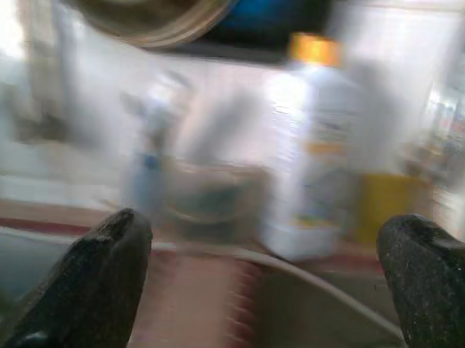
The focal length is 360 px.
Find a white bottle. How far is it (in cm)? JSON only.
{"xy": [315, 101], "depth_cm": 33.1}
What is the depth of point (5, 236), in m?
0.418
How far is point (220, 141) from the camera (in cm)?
44.7
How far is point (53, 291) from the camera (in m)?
0.062
